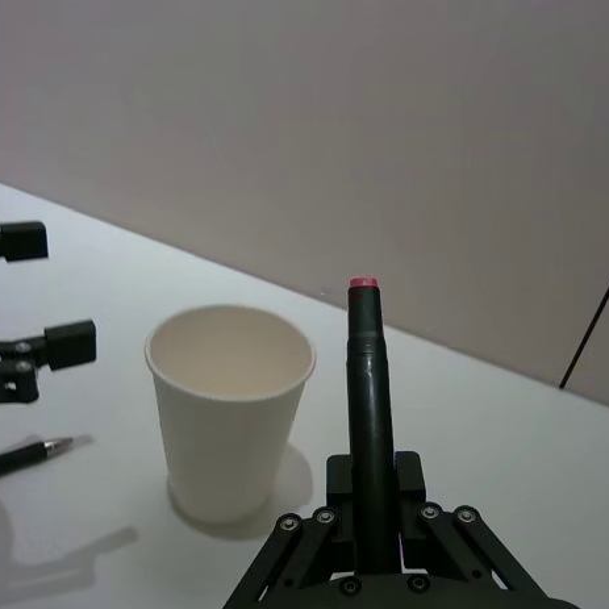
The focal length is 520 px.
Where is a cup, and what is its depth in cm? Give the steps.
Position in the image: (229, 365)
Endpoints: (221, 306), (257, 509)
Size in pixels = √((257 − 221)² + (509 − 306)²) = 206 px
True size ≈ 12.7 cm
Depth = focal length × true size ÷ size in pixels = 520 × 12.7 ÷ 206 = 32.1 cm
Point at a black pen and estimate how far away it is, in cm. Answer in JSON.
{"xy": [8, 466], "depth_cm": 30.5}
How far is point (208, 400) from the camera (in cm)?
24.0
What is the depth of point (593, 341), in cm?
47.6
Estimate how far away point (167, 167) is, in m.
0.551
